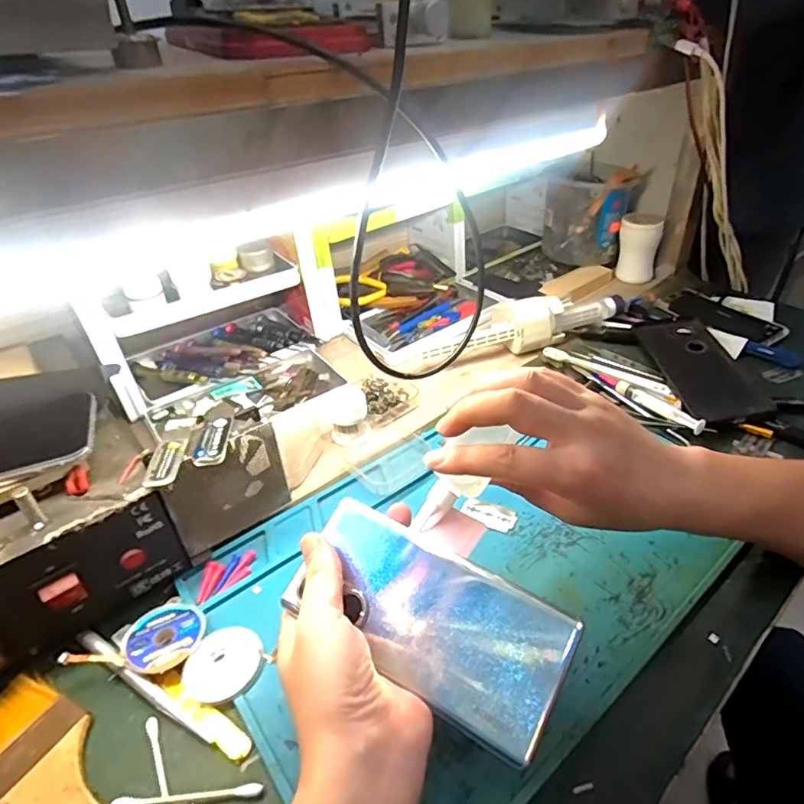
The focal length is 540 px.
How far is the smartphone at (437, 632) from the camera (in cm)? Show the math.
Edge pixels: (322, 533), (565, 676)
Real size parallel to the image plane ≈ 15.3 cm
Size in pixels = √((565 - 322)² + (676 - 533)²) = 282 px
Distance from the camera = focal length × real size / size in pixels = 540 × 15.3 / 282 = 29.3 cm
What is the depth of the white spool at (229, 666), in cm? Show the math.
Edge pixels: (252, 630), (196, 701)
Real size parallel to the image plane ≈ 5.3 cm
Size in pixels = √((252 - 196)² + (701 - 630)²) = 90 px
Distance from the camera = focal length × real size / size in pixels = 540 × 5.3 / 90 = 31.8 cm
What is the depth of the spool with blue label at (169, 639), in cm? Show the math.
Edge pixels: (124, 661), (205, 615)
Real size parallel to the image plane ≈ 5.7 cm
Size in pixels = √((205 - 124)² + (661 - 615)²) = 93 px
Distance from the camera = focal length × real size / size in pixels = 540 × 5.7 / 93 = 33.1 cm
